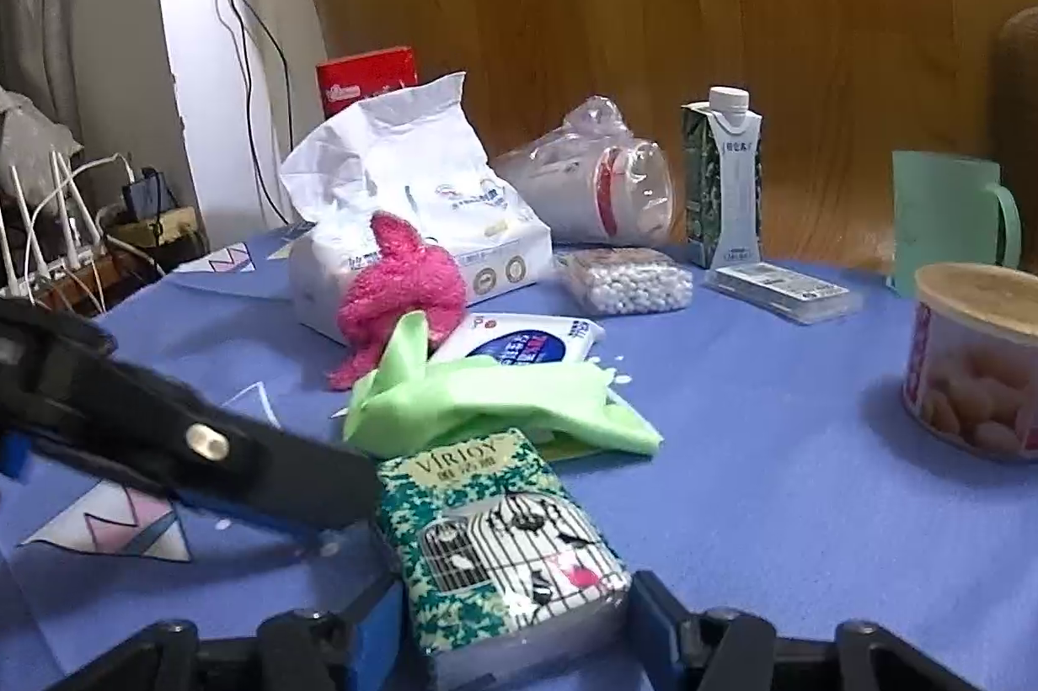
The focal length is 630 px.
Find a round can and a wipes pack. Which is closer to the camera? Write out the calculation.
Round can: at (994, 369), depth ~ 17.5 cm
Wipes pack: at (531, 339), depth ~ 28.5 cm
Comparison: 17.5 < 28.5
Answer: round can
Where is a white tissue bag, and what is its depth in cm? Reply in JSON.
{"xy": [413, 192], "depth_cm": 35.9}
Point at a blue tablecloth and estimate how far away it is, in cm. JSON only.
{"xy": [783, 503], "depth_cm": 18.8}
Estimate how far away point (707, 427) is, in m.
0.232
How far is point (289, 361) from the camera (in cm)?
33.6
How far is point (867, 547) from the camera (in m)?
0.165
